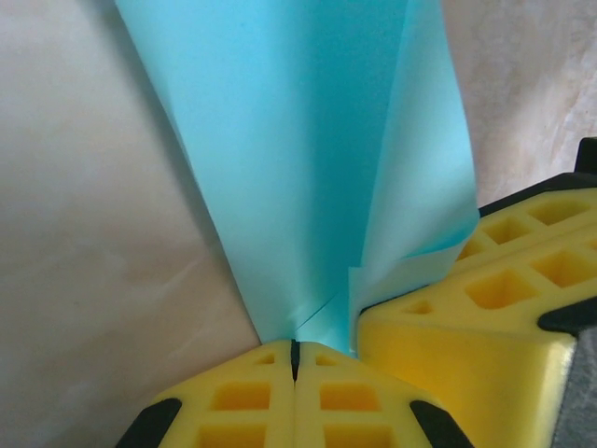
The photo places the paper plane located at (308,168) at a depth of 87 mm.
Relative to the camera, the surface at (178,412) sits at a depth of 60 mm.
The 3D distance between the paper plane located at (308,168) and the surface at (423,273) comes to 36 mm.
From the viewpoint of this photo, the surface at (423,230) is 95 mm away.
distance from the surface at (423,230) to the surface at (162,234) is roughly 64 mm
The Euclidean distance from the surface at (178,412) to the surface at (183,315) measures 20 mm.
The range from the camera to the surface at (508,302) is 75 mm.
